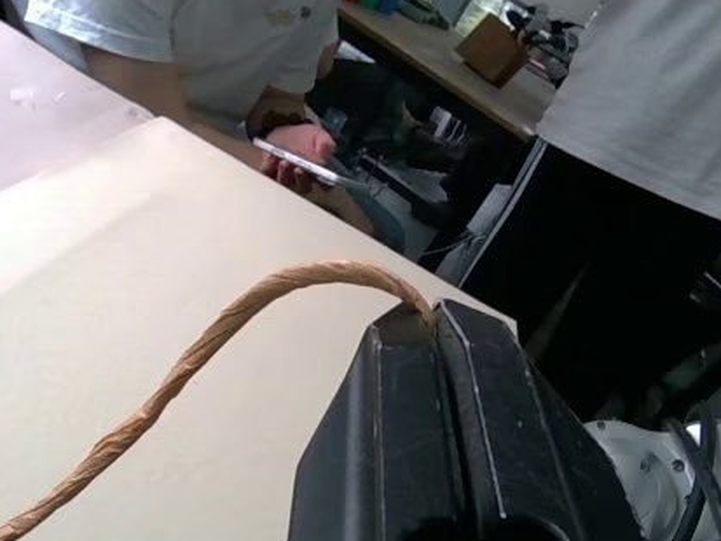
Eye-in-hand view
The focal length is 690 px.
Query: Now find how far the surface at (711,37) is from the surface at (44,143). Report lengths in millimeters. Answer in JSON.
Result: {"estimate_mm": 814}
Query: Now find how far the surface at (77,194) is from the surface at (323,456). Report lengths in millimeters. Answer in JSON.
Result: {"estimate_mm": 435}
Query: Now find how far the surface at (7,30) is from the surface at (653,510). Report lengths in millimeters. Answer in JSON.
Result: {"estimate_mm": 628}
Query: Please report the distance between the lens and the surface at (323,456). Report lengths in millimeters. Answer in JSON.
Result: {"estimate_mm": 68}
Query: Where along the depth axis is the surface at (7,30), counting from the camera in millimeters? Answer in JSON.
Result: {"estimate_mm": 614}
